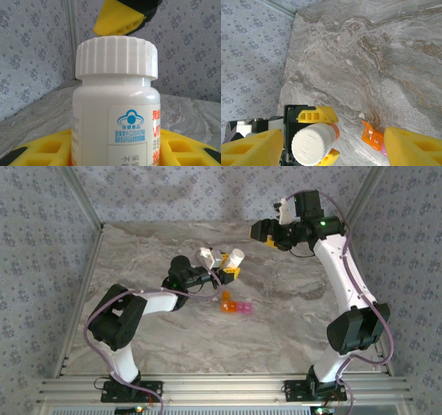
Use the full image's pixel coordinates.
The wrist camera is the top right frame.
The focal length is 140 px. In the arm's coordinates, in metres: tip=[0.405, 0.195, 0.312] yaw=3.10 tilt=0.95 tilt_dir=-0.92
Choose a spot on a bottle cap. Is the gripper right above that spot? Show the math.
Bottle cap: pixel (311, 143)
Spot straight below the gripper: (419, 119)
Error right in the picture ≈ -0.060 m
Error up in the picture ≈ -0.017 m
Picture right, in the arm's axes = (cos(yaw), sin(yaw)) = (cos(3.10), sin(3.10)) = (-0.999, 0.042)
Picture up, in the arm's axes = (-sin(yaw), cos(yaw)) = (-0.042, -0.999)
Move = error right × picture right + error up × picture up = -0.060 × (-0.999, 0.042) + (-0.017) × (-0.042, -0.999) = (0.061, 0.014) m
New position = tip + move = (0.405, 0.195) + (0.061, 0.014) = (0.466, 0.209) m
Distance to move = √(0.061² + 0.014²) = 0.063 m
Lined up (within 0.02 m)? 0.063 ≥ 0.02, so no
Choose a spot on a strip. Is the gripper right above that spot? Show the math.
Strip: pixel (375, 138)
Spot straight below the gripper: (419, 119)
Error right in the picture ≈ -0.101 m
Error up in the picture ≈ -0.047 m
Picture right, in the arm's axes = (cos(yaw), sin(yaw)) = (cos(3.10), sin(3.10)) = (-0.999, 0.042)
Picture up, in the arm's axes = (-sin(yaw), cos(yaw)) = (-0.042, -0.999)
Move = error right × picture right + error up × picture up = -0.101 × (-0.999, 0.042) + (-0.047) × (-0.042, -0.999) = (0.103, 0.043) m
New position = tip + move = (0.405, 0.195) + (0.103, 0.043) = (0.508, 0.238) m
Distance to move = √(0.103² + 0.043²) = 0.112 m
Lined up (within 0.02 m)? 0.112 ≥ 0.02, so no
